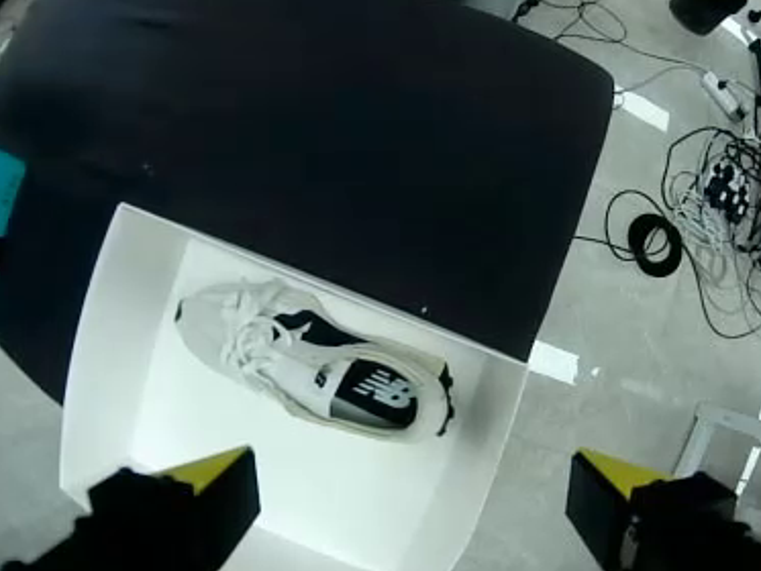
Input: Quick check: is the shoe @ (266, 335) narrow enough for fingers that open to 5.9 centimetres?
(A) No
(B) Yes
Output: (A) No
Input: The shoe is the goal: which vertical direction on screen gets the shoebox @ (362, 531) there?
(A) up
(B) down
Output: (A) up
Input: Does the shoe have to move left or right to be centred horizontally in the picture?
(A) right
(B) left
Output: (A) right
